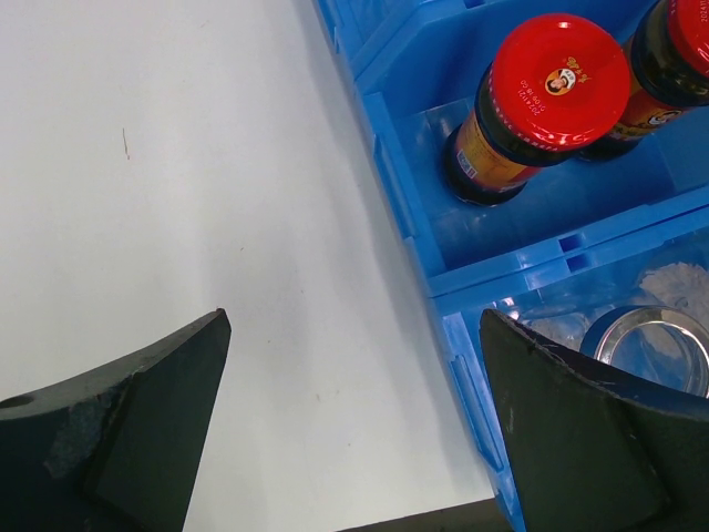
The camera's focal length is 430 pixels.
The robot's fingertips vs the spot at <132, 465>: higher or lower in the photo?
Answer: higher
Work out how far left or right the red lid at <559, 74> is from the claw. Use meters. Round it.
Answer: 0.10 meters to the right
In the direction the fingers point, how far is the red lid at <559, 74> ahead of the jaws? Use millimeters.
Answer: 120 millimeters
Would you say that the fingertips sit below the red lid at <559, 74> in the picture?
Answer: yes
